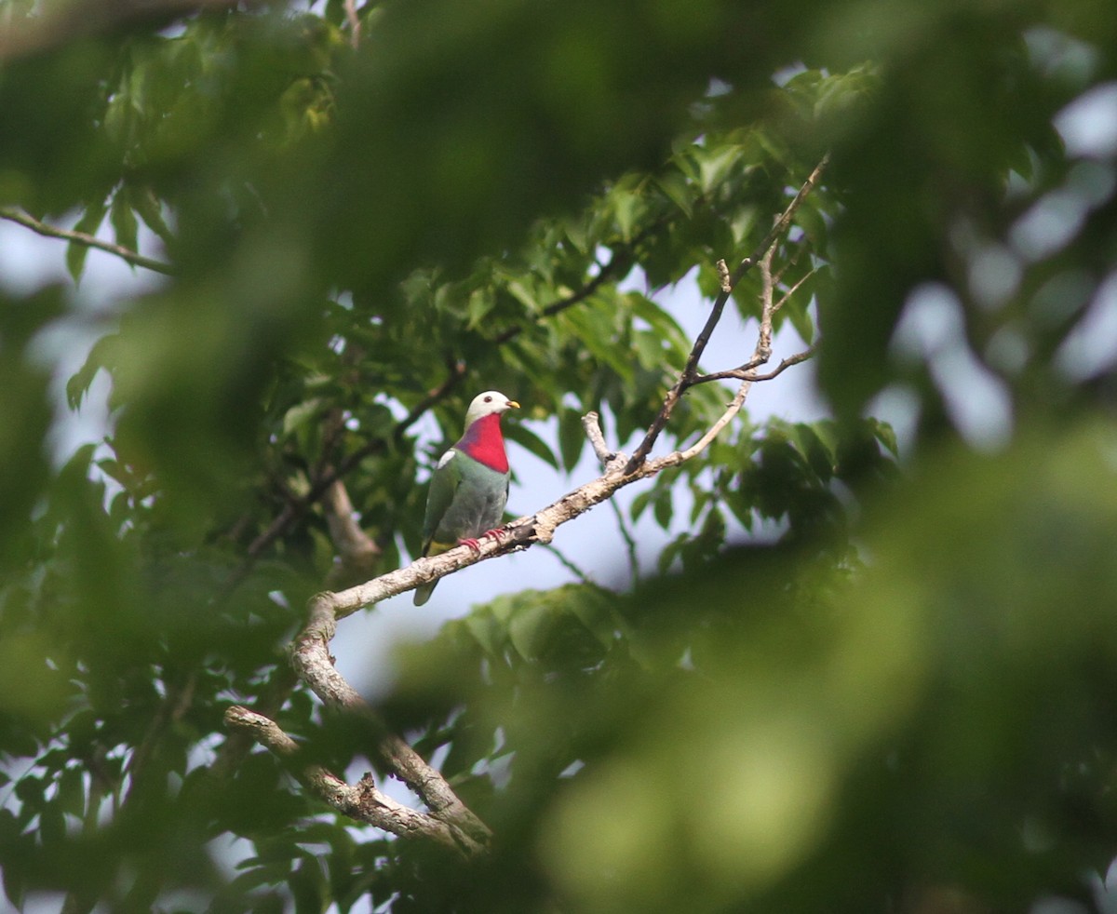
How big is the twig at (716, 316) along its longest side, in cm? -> 41.0 cm.
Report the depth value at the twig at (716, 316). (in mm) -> Roughly 1910 mm.
